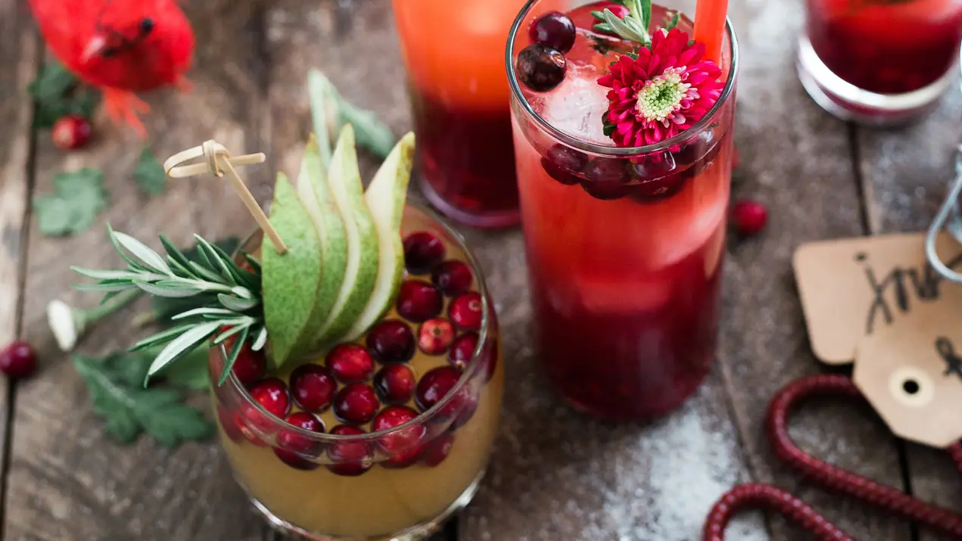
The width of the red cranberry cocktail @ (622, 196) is 63 millimeters.
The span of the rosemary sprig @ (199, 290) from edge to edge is 46 millimeters.
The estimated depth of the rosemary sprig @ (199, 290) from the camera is 590 millimeters.
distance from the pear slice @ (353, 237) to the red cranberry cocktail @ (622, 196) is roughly 94 millimeters
